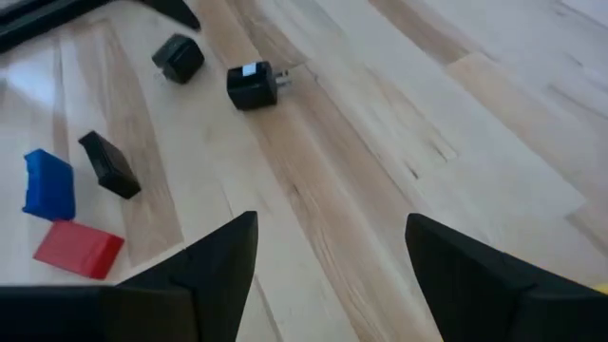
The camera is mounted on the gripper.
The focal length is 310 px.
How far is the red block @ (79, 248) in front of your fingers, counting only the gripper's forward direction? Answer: That'd be 108mm.
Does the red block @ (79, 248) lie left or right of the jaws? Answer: Confirmed: left.
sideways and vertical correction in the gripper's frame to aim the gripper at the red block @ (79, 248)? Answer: It's 188mm to the left and 84mm down in the gripper's frame.
